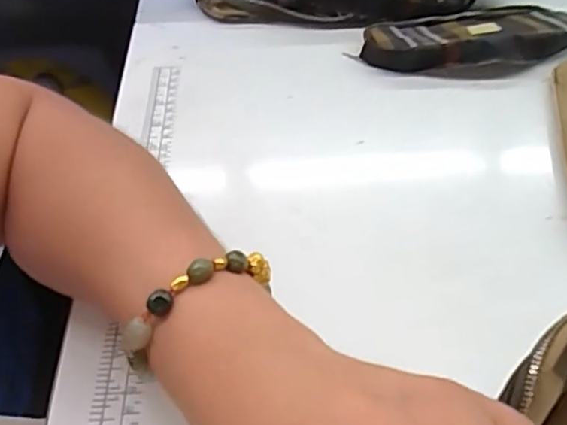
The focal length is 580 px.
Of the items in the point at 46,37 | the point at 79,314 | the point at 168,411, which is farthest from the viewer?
the point at 46,37

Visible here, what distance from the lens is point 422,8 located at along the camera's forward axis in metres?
0.502

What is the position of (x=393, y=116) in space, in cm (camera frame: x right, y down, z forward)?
(8.7, -7.5, 45.2)

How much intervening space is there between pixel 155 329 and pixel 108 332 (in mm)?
88

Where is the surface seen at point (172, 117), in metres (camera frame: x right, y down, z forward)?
(-0.084, -0.072, 0.434)

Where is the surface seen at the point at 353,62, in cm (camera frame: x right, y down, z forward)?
(5.9, -12.5, 47.7)

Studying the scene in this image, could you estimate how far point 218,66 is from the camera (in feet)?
1.508

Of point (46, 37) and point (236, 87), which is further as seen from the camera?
point (46, 37)

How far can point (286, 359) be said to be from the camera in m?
0.211

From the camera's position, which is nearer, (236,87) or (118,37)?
(236,87)

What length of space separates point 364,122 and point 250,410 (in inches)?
11.58

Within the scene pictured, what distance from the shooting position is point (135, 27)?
51.3 centimetres

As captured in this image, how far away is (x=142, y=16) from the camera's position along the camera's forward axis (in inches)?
20.38

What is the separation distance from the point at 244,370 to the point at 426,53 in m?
0.334

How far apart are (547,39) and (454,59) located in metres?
0.081

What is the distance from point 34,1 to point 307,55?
12.33 inches

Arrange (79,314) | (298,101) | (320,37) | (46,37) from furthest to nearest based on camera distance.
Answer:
1. (46,37)
2. (320,37)
3. (298,101)
4. (79,314)

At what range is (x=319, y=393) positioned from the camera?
0.201 metres

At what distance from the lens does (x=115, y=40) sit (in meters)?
0.634

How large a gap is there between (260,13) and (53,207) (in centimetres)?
30.4

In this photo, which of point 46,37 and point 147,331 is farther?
point 46,37

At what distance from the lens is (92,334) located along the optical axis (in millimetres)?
305

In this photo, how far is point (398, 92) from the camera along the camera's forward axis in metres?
0.453
